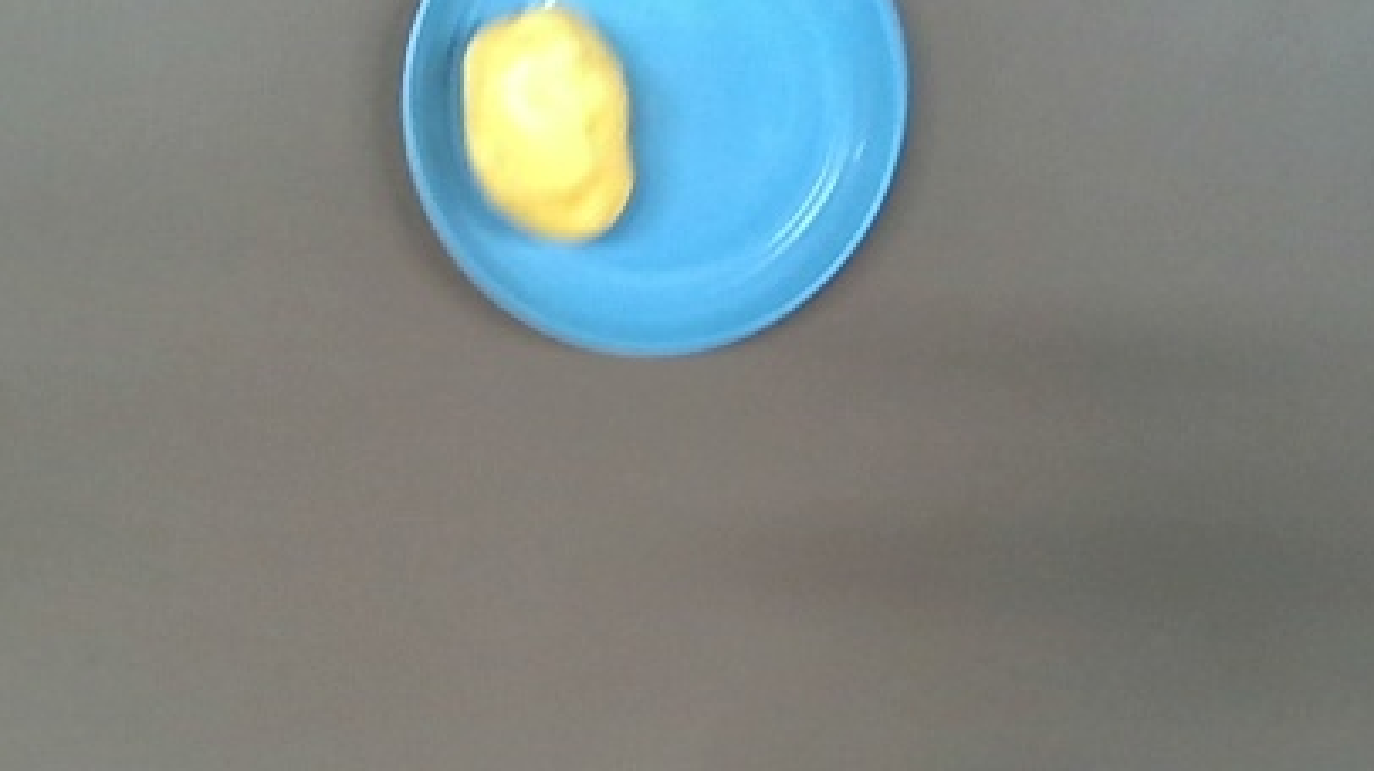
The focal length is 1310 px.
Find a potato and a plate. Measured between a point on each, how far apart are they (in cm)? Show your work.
Potato: at (543, 123), depth ≈ 48.9 cm
Plate: at (769, 116), depth ≈ 53.4 cm
Gap across the image ≈ 9.2 cm
Depth gap = 53.4 - 48.9 = 4.5 cm
Total distance = √(gap across the image² + depth gap²) = √(9.2² + 4.5²) = 10.2 cm
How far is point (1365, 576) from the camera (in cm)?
59.7
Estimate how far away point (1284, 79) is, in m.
0.530
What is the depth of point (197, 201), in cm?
55.6
